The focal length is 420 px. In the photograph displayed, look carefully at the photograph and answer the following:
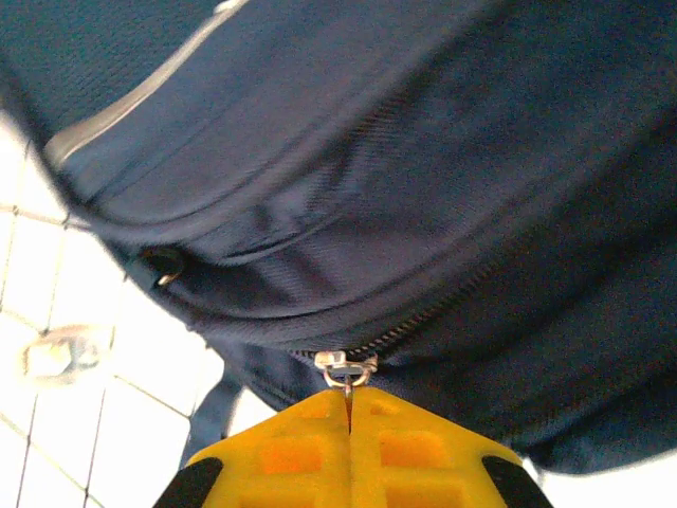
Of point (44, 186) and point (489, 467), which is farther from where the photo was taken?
point (44, 186)

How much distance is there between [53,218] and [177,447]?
24.7 centimetres

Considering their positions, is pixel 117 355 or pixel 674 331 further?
pixel 117 355

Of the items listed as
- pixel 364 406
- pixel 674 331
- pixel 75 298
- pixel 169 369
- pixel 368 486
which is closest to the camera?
pixel 368 486

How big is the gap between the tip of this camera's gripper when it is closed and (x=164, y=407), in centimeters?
23.9

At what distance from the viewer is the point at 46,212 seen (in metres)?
0.39

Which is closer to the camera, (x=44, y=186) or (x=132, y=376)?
(x=132, y=376)

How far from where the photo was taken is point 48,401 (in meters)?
0.37

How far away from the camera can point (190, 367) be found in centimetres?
27.6

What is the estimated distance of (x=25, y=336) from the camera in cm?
39.4

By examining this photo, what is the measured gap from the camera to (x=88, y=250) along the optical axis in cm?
34.8

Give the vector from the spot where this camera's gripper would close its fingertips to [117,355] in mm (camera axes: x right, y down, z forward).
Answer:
(-171, 39, 224)

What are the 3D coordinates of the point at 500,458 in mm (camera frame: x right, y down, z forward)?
(24, 30, 61)

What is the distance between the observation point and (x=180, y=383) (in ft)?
0.92

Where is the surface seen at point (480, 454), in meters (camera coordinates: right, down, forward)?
(0.022, 0.030, 0.063)

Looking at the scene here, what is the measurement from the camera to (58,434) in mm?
354

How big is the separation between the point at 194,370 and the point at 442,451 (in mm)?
239

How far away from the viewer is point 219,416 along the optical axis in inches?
10.16

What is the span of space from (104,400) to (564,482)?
316mm

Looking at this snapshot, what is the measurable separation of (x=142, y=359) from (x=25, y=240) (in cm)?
21.4

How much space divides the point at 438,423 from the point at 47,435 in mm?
418

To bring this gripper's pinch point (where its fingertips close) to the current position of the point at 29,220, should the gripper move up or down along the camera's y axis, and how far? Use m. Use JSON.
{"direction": "up", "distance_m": 0.071}

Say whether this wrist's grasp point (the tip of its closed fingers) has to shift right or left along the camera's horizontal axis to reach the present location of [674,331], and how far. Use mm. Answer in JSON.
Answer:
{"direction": "right", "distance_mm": 99}

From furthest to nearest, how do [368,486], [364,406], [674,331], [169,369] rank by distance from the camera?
[169,369] > [674,331] > [364,406] > [368,486]

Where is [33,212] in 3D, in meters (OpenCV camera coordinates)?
(-0.296, -0.045, 0.402)

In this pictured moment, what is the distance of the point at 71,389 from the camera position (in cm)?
34.7

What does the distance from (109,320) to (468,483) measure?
0.33 meters
